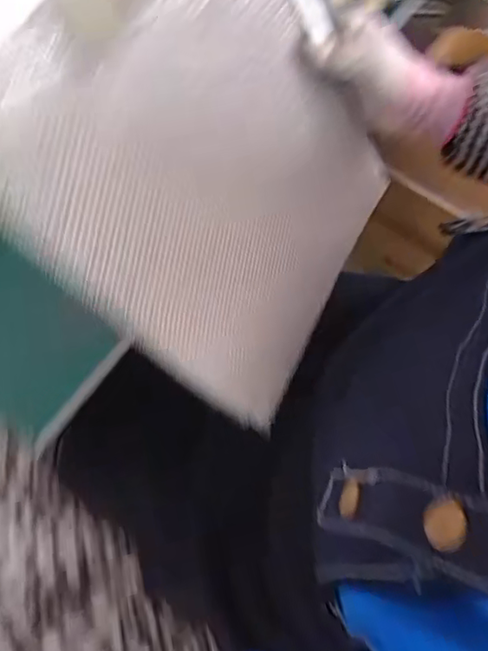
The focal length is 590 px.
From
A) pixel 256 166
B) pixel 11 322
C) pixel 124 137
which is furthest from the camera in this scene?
pixel 11 322

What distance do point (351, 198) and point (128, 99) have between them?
0.237 metres

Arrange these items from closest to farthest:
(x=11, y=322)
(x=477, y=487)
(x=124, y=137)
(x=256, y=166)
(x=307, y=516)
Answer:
(x=477, y=487) → (x=124, y=137) → (x=256, y=166) → (x=11, y=322) → (x=307, y=516)

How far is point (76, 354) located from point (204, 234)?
0.152 metres

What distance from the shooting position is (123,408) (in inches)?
19.32

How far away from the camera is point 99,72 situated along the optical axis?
289 mm

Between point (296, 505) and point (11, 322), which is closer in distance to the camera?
point (11, 322)

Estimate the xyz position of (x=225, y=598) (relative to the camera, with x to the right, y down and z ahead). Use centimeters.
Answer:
(-1.3, 20.0, 47.6)

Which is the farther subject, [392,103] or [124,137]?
[392,103]

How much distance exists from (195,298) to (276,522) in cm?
20.1

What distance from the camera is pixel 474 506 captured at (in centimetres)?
21.1

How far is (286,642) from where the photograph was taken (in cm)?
46.1

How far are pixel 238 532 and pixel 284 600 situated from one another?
2.27 inches

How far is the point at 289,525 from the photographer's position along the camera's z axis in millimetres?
497

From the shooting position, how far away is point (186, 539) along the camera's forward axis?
1.604 ft

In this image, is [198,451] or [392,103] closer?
[392,103]

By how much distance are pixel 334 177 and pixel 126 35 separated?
0.715 feet

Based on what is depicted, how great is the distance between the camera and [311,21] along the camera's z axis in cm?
39.8

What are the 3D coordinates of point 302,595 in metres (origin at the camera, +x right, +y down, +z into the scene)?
(0.045, 0.200, 0.477)

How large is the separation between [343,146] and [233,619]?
1.193ft

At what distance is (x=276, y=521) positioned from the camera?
49.8 centimetres

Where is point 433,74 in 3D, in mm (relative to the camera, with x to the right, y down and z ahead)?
(151, -199, 438)

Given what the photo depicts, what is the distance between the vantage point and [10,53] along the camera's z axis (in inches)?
9.96
